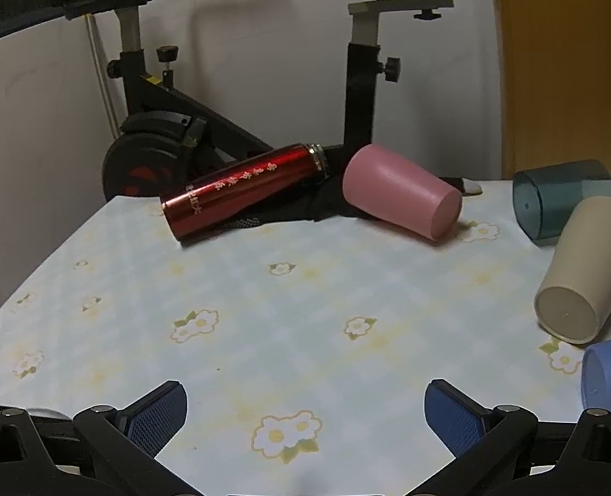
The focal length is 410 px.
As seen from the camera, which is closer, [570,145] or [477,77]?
[570,145]

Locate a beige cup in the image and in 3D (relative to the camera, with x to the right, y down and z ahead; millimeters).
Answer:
(589,267), at (187, 8, 221)

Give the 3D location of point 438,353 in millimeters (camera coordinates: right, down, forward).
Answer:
(93, 73, 268)

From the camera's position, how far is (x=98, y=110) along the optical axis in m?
1.200

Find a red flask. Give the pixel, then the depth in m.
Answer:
(243, 189), 0.464 m

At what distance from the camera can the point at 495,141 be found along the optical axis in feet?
3.341

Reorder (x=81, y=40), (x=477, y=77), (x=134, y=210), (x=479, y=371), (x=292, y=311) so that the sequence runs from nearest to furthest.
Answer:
(x=479, y=371), (x=292, y=311), (x=134, y=210), (x=477, y=77), (x=81, y=40)

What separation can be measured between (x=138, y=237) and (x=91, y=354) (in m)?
0.214

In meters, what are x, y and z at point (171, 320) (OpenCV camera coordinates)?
(-0.125, 0.066, 0.363)

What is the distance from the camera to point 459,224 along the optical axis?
39.2 cm

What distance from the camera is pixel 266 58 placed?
107.6 centimetres

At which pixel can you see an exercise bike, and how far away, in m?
(201, 115), 0.943 m

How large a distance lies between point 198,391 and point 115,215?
440mm

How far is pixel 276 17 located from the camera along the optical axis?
3.269ft

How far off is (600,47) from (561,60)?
5.7cm

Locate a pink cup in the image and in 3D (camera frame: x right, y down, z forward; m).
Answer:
(401, 199), at (0.088, -0.046, 0.369)

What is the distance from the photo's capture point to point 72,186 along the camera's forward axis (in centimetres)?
113.0

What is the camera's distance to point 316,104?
43.84 inches

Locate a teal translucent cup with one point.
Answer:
[562,205]

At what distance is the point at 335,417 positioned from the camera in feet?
0.802

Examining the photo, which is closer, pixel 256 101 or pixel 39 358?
pixel 39 358

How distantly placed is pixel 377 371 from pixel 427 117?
940 millimetres
